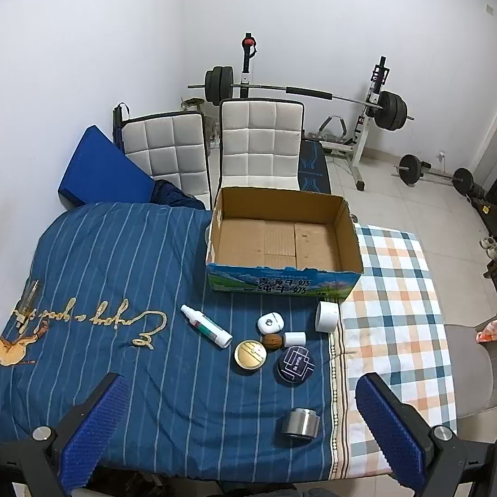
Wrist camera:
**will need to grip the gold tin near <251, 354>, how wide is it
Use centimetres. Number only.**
5.7

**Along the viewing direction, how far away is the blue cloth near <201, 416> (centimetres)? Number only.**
47.9

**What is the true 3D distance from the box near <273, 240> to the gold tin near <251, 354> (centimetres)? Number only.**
30.3

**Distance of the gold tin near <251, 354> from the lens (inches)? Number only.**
20.4

